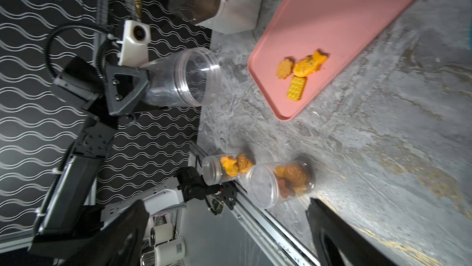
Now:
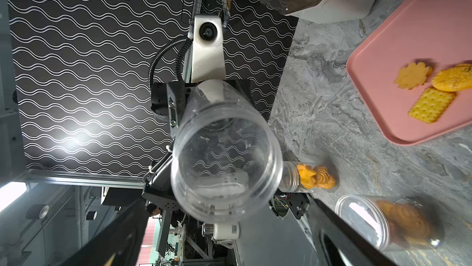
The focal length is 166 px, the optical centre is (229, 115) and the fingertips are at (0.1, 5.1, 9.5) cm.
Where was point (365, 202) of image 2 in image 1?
[264, 168]
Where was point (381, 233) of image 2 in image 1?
[273, 189]
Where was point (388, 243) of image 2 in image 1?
[279, 196]
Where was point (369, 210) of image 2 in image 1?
[266, 174]
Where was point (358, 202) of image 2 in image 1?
[258, 170]
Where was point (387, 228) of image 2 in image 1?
[276, 184]
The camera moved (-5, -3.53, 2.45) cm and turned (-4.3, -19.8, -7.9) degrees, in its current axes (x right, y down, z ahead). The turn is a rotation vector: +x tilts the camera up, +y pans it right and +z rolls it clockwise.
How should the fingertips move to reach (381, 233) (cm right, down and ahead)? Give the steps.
Match in image 1: (273, 189)
Lens distortion: small
Without the rotation = (273, 189) rotated by (4.3, 19.8, 7.9) degrees = (328, 195)
Parallax in x = 328 - 381 = -53 px
Pixels from centre = 328 - 229 = 99 px
Depth = (focal length * move right - pixels from centre * move ahead) / parallax = (166 * (-5) - 99 * 2.45) / (-53) = (-830 - 242.55) / (-53) = -1072.55 / (-53) = 20.2 cm
Right of the camera ≈ 18.6 cm
Down from the camera ≈ 13.4 cm
Offset = (right, down, depth) - fingertips = (18.6, 13.4, 20.2) - (0.1, 5.1, 9.5) = (18.5, 8.3, 10.7) cm
Between the fingers? no
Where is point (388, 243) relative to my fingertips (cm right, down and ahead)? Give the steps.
Match in image 1: (279, 196)
Lens distortion: small
Without the rotation = (279, 196) rotated by (4.3, 19.8, 7.9) degrees = (335, 204)
Parallax in x = 335 - 388 = -53 px
Pixels from centre = 335 - 229 = 106 px
Depth = (focal length * move right - pixels from centre * move ahead) / parallax = (166 * (-5) - 106 * 2.45) / (-53) = (-830 - 259.7) / (-53) = -1089.7 / (-53) = 20.6 cm
Right of the camera ≈ 19.9 cm
Down from the camera ≈ 14.8 cm
Offset = (right, down, depth) - fingertips = (19.9, 14.8, 20.6) - (0.1, 5.1, 9.5) = (19.8, 9.7, 11.1) cm
Between the fingers? no
